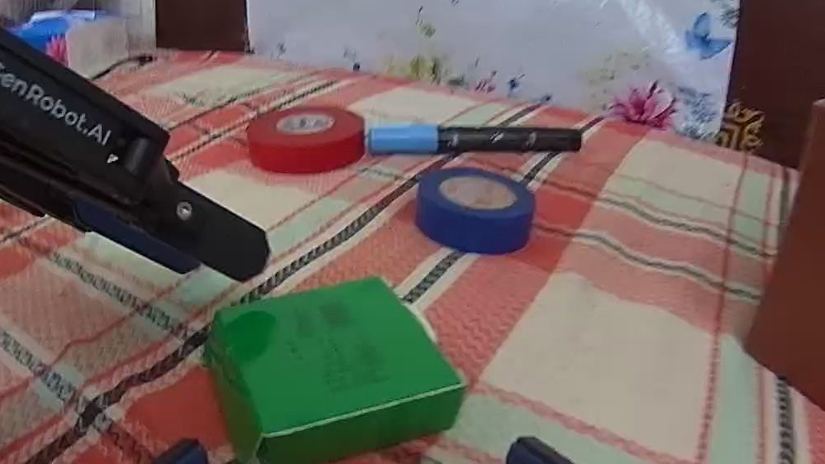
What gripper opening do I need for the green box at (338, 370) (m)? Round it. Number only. 0.06
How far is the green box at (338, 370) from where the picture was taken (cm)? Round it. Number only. 17
